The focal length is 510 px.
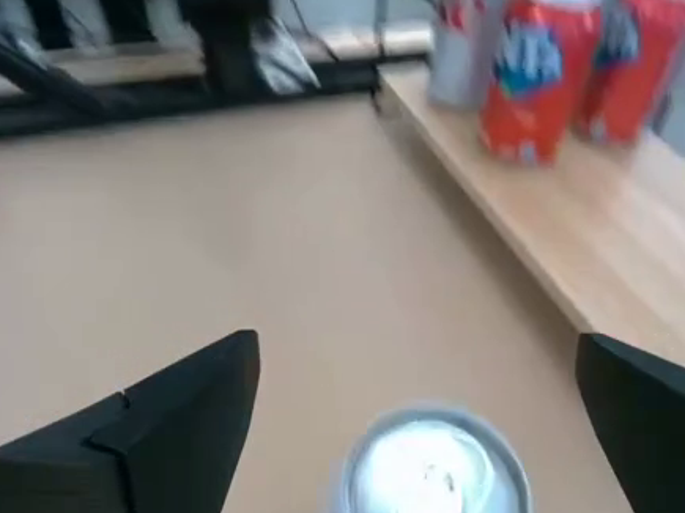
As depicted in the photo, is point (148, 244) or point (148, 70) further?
point (148, 70)

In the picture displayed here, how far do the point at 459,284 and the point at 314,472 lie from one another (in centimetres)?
17.1

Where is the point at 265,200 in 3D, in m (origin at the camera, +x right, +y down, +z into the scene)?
(-0.064, -0.047, 0.436)

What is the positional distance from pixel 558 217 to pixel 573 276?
0.06 metres

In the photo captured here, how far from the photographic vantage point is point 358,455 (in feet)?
0.51

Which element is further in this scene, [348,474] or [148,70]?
[148,70]

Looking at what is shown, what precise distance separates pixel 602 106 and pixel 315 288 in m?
0.27

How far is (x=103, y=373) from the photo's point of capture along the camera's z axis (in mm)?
314

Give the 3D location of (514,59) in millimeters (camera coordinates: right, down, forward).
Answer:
(116, -134, 342)

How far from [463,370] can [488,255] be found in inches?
4.38

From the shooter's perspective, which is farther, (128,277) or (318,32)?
(318,32)

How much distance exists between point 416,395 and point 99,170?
337 millimetres

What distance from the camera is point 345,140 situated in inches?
19.94

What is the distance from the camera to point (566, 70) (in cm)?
33.4

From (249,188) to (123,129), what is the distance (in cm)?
15.6

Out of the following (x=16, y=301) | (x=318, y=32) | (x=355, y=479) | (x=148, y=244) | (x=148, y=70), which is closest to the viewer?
(x=355, y=479)

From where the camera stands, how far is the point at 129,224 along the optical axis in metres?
0.41

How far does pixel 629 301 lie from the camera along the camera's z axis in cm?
30.7

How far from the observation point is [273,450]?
0.917 feet

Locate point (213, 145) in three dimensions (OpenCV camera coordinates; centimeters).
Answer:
(-12.1, -10.4, 49.3)

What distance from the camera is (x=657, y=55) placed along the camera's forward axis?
0.36 meters

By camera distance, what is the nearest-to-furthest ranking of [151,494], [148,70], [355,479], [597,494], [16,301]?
[151,494]
[355,479]
[597,494]
[16,301]
[148,70]

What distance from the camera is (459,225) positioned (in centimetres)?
41.9
